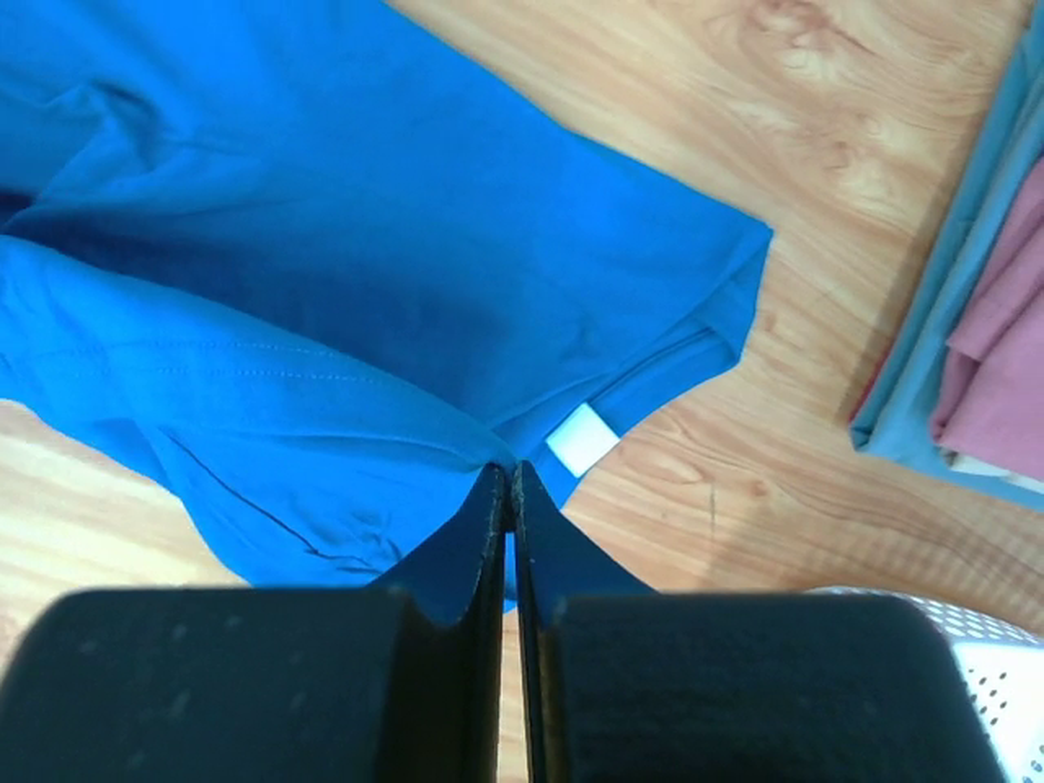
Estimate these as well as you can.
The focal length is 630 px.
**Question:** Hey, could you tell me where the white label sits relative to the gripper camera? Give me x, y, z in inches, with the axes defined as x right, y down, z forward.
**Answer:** (1.2, 0.9, 11.2)

